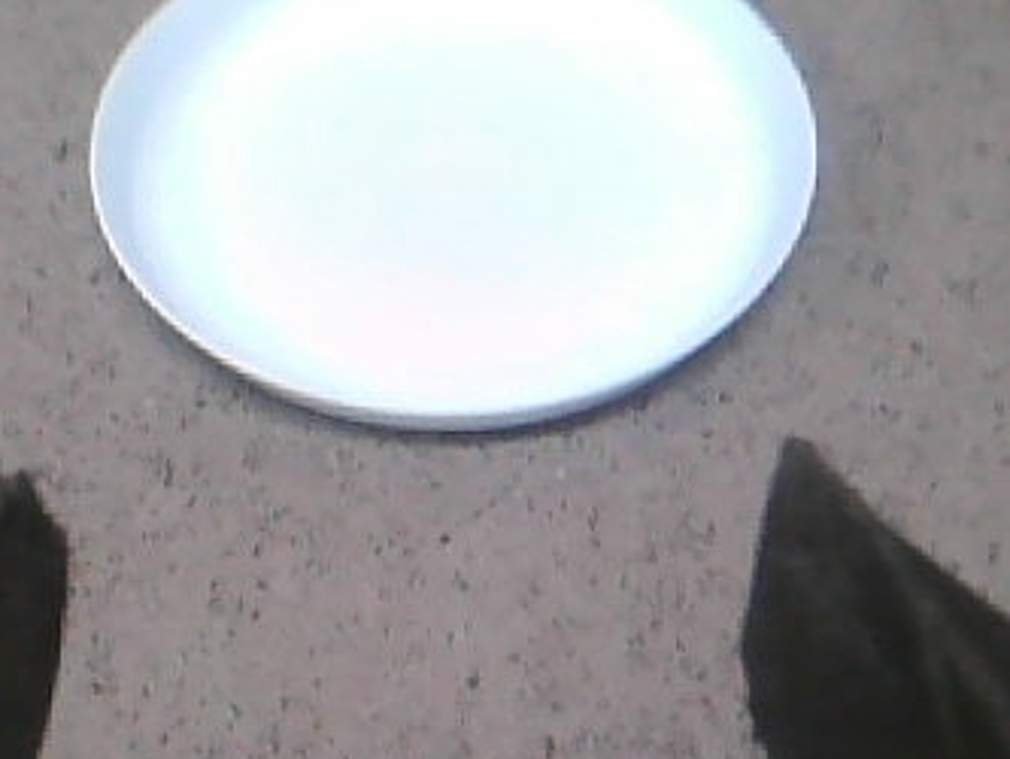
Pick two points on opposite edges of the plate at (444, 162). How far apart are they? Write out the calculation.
True size ≈ 18.3 cm
Opposite edges: (92, 165), (814, 165)
Size in the image = 814 - 92 = 722 px
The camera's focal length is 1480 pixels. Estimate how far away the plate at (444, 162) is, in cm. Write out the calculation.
Distance = focal length · true size / size in the image = 1480 · 18.3 / 722 = 37.5 cm
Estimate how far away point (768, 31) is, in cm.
39.8
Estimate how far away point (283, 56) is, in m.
0.429
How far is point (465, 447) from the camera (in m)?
0.343
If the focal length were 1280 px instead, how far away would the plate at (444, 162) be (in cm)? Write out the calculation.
Distance = focal length · true size / size in the image = 1280 · 18.3 / 722 = 32.4 cm
